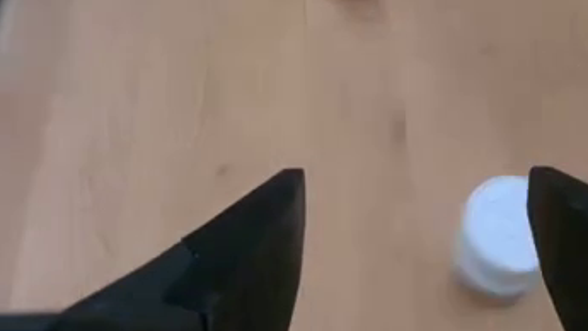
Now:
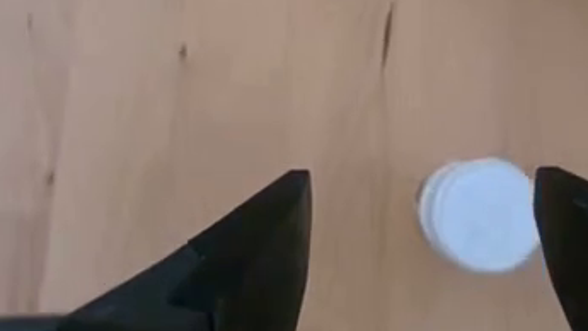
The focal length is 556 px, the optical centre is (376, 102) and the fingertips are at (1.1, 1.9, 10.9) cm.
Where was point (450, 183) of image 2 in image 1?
[470, 210]
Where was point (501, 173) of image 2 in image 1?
[507, 185]
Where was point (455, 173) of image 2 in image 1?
[473, 201]
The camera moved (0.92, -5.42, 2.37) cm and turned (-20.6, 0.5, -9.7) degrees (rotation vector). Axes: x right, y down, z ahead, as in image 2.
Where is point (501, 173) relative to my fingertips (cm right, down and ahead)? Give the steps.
Same point in image 1: (507, 185)
Lens distortion: small
Without the rotation = (507, 185) rotated by (20.6, -0.5, 9.7) degrees = (504, 5)
Parallax in y = 5 - 173 = -168 px
Pixels from centre = 5 - 102 = -97 px
Depth = (focal length * move down - pixels from centre * move ahead) / parallax = (556 * (-5.42) - (-97) * 2.37) / (-168) = (-3013.52 - (-229.89)) / (-168) = -2783.63 / (-168) = 16.6 cm
Right of the camera = (x - centre x) * depth / focal length = (501 - 376) * 16.6 / 556 = 3.7 cm
Down from the camera = (y - centre y) * depth / focal length = (173 - 102) * 16.6 / 556 = 2.1 cm
From the fingertips = (right, down, depth) - fingertips = (3.7, 2.1, 16.6) - (1.1, 1.9, 10.9) = (2.6, 0.2, 5.7) cm
Between the fingers? no
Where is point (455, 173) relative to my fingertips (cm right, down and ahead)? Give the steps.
Same point in image 1: (473, 201)
Lens distortion: small
Without the rotation = (473, 201) rotated by (20.6, -0.5, 9.7) degrees = (467, 14)
Parallax in y = 14 - 173 = -159 px
Pixels from centre = 14 - 102 = -88 px
Depth = (focal length * move down - pixels from centre * move ahead) / parallax = (556 * (-5.42) - (-88) * 2.37) / (-159) = (-3013.52 - (-208.56)) / (-159) = -2804.96 / (-159) = 17.6 cm
Right of the camera = (x - centre x) * depth / focal length = (455 - 376) * 17.6 / 556 = 2.5 cm
Down from the camera = (y - centre y) * depth / focal length = (173 - 102) * 17.6 / 556 = 2.2 cm
From the fingertips = (right, down, depth) - fingertips = (2.5, 2.2, 17.6) - (1.1, 1.9, 10.9) = (1.4, 0.3, 6.7) cm
Between the fingers? no
